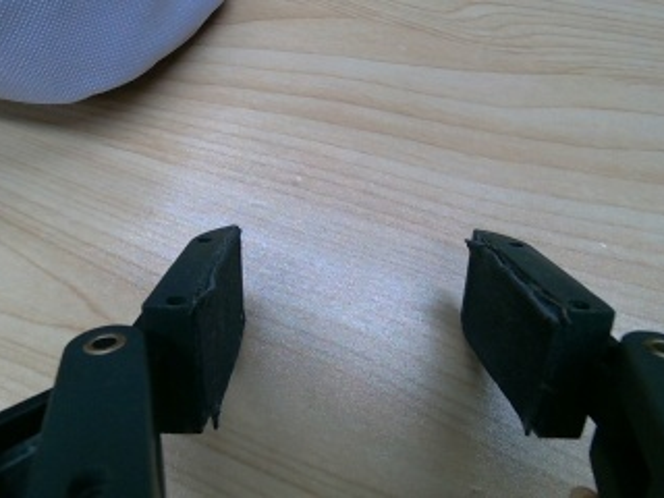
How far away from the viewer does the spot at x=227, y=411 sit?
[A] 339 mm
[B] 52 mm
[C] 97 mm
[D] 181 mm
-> [C] 97 mm
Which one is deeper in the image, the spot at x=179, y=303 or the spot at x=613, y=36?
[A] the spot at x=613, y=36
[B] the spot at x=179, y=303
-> [A] the spot at x=613, y=36
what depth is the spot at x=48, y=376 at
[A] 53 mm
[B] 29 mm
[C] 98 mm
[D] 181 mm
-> [C] 98 mm
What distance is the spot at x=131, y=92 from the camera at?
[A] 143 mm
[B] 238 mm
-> [A] 143 mm
